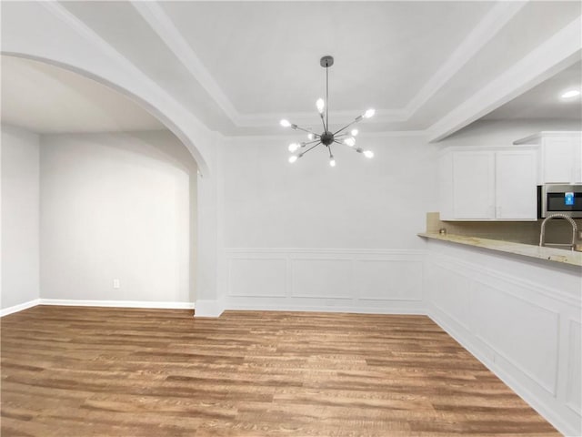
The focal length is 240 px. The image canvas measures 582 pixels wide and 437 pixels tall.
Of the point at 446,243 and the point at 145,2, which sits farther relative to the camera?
the point at 446,243

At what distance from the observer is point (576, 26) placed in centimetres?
156

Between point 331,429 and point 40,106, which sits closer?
point 331,429

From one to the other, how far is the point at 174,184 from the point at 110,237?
1.42 metres

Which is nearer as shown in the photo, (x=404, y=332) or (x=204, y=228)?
(x=404, y=332)

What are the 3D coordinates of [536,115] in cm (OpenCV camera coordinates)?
(343, -145, 337)

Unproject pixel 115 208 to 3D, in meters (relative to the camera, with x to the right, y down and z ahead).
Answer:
(-2.96, -0.16, 4.05)

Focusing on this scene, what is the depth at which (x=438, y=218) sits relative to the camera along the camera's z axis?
3633 mm

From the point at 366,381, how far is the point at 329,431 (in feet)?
2.06

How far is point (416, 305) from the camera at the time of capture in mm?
3650

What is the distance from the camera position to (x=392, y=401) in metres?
1.94

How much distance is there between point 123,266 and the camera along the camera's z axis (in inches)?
158

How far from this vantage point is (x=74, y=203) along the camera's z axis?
13.5 ft

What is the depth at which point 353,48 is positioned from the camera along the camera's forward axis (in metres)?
1.99

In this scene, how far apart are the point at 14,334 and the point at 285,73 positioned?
4581 millimetres

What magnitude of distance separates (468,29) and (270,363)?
3.28 m

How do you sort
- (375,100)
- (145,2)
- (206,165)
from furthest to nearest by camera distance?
(206,165), (375,100), (145,2)

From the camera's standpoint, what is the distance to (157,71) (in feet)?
7.00

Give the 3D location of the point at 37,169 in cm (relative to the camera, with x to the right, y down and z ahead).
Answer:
(-431, -83, 410)

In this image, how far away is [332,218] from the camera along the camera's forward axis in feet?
12.5

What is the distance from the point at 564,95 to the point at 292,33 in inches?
129

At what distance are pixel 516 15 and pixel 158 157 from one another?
14.3 ft

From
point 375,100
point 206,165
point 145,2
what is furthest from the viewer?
point 206,165
